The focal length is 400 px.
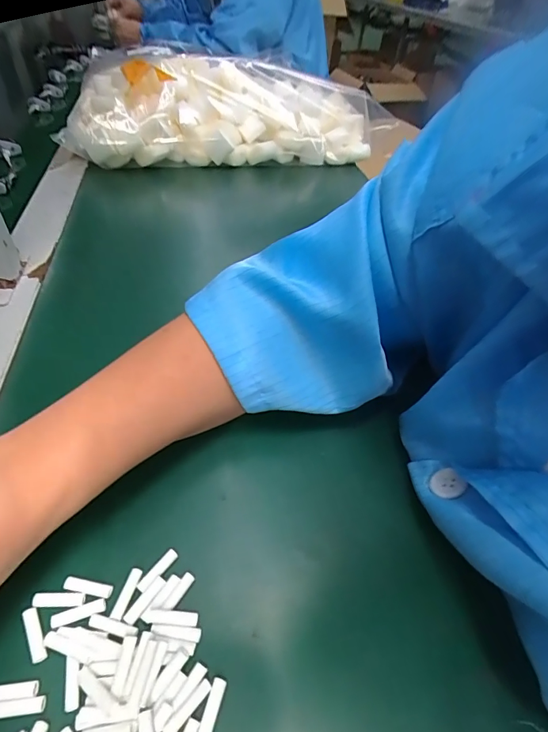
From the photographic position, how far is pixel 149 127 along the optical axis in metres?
0.499

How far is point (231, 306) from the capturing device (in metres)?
0.241

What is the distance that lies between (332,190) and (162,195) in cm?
25.8

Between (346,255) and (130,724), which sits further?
(346,255)

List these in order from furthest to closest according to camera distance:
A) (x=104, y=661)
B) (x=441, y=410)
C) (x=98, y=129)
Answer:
(x=98, y=129), (x=441, y=410), (x=104, y=661)

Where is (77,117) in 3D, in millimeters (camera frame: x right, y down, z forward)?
(-247, -312, 503)

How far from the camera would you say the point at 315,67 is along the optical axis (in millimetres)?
1150

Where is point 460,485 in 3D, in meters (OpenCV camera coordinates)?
(0.099, 0.064, 0.213)

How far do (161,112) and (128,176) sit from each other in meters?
0.093

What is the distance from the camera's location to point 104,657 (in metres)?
0.173

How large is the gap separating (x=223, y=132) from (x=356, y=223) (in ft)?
1.351

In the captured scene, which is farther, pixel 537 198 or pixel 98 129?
pixel 98 129

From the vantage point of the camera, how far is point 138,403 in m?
0.208

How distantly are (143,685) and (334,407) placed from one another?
0.168m

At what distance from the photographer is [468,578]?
203mm

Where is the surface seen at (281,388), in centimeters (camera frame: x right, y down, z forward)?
(0.5, 1.3, 24.3)

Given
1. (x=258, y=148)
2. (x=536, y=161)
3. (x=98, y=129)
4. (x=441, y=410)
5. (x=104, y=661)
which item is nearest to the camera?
(x=536, y=161)

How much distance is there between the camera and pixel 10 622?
0.181m

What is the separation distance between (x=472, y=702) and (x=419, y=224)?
0.221 metres

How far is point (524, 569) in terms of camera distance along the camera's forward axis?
15.1cm

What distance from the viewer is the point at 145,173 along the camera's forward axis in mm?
554

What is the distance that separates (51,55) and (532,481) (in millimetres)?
1482

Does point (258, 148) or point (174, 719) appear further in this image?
point (258, 148)
